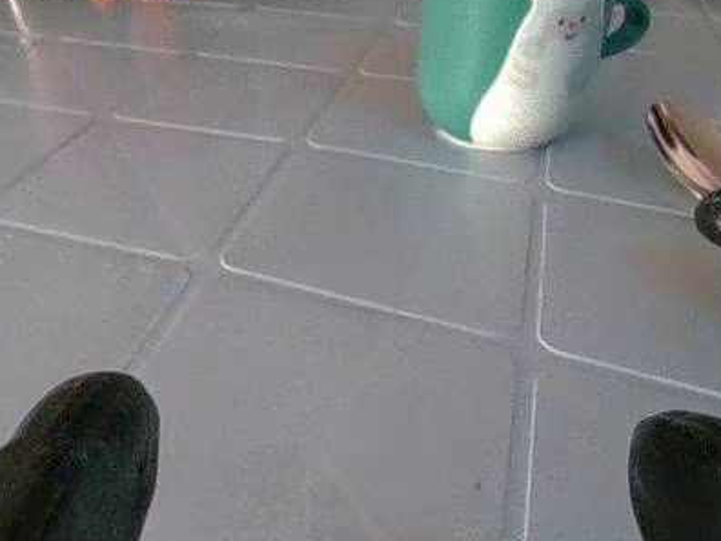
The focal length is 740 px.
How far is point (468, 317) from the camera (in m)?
0.224
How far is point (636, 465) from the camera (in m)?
0.100
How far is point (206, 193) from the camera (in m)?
0.289
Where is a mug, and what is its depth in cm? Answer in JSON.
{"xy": [516, 35], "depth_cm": 27.6}
